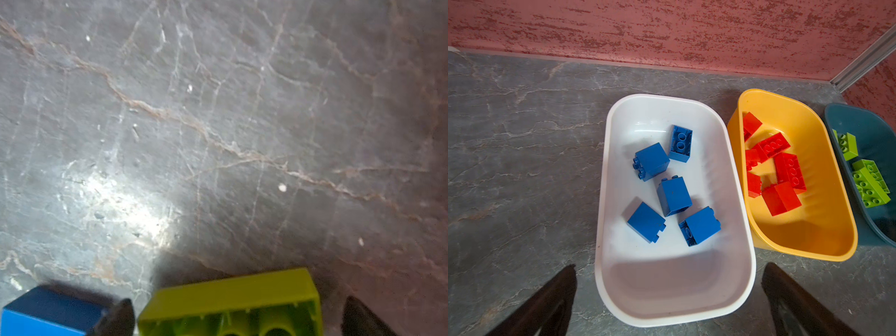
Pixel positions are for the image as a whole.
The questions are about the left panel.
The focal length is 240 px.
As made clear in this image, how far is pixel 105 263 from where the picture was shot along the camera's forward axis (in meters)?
0.109

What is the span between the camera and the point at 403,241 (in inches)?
3.63

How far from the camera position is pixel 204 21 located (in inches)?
3.82

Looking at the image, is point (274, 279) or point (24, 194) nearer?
point (274, 279)

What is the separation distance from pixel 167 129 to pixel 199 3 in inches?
1.87

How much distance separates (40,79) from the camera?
107 millimetres

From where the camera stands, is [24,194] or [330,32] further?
[24,194]

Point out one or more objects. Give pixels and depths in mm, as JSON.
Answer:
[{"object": "blue square brick", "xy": [43, 332], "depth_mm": 98}]

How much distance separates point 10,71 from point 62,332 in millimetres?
105

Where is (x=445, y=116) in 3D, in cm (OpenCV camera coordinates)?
(8.4, -1.8, 8.7)

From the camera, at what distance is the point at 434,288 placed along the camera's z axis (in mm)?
92

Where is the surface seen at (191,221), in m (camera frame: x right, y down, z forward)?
(-0.014, 0.022, 0.103)

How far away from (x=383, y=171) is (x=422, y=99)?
0.094 feet

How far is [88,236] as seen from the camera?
11.0 centimetres

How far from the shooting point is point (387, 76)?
8.9 centimetres

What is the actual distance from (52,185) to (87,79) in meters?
0.047

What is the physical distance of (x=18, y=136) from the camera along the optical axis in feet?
0.363
